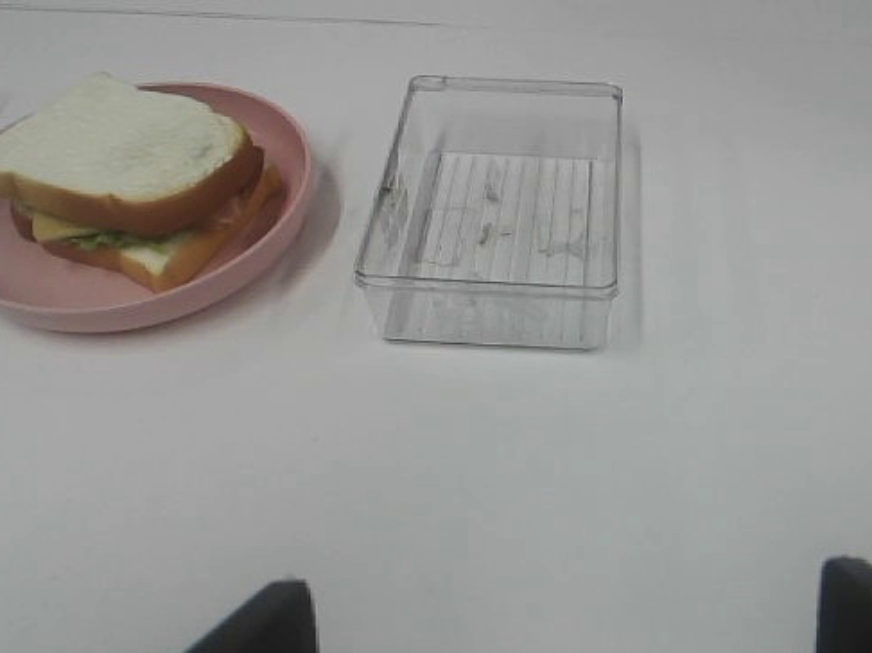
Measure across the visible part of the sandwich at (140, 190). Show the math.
Actual size ≈ 13.3 cm
Opposite edges: (54, 100), (208, 261)
Apparent size = √((208 − 54)² + (261 − 100)²) = 223 px
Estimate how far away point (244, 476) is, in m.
0.424
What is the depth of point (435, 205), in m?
0.553
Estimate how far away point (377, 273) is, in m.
0.477
